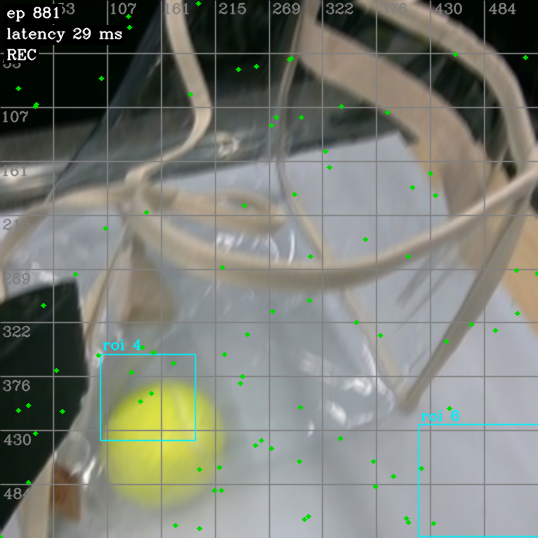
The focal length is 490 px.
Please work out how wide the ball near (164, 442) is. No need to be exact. about 7 cm
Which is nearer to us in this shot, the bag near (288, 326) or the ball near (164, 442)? the ball
